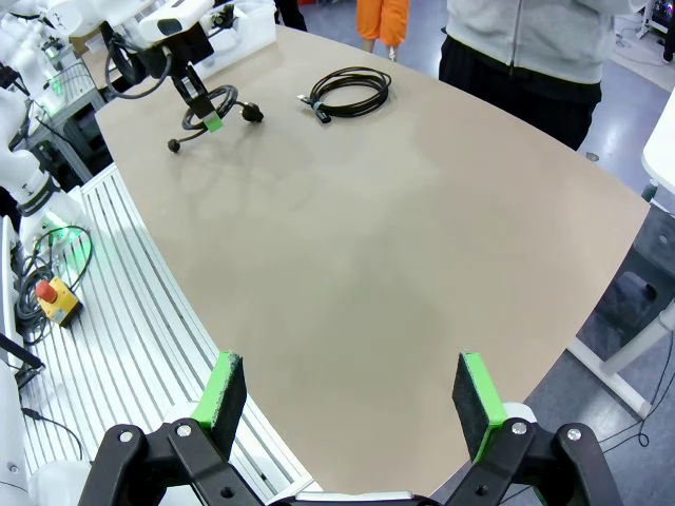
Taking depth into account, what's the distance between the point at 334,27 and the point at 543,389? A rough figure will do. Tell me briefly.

Looks like 323cm.

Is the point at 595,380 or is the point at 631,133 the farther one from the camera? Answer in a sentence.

That would be the point at 631,133.

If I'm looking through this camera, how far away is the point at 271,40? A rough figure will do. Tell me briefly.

88cm.

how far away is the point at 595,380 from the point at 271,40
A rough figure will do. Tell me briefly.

About 149cm.

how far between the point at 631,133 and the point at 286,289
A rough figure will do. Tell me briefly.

~241cm

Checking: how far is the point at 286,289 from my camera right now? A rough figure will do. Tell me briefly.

Estimated at 46cm.

